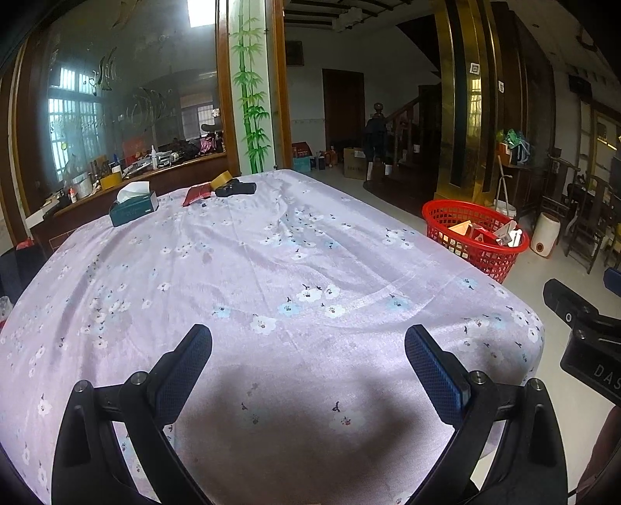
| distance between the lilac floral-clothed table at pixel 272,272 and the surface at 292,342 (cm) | 11.4 |
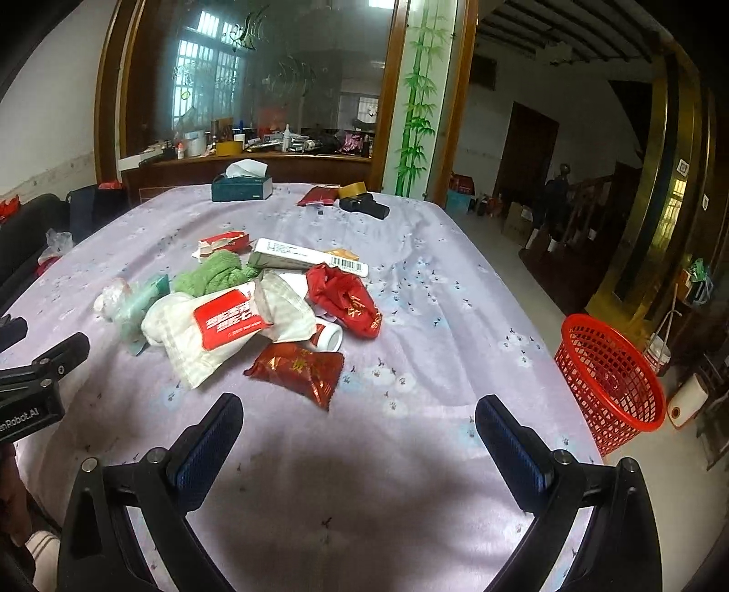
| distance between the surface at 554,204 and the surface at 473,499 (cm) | 307.5 |
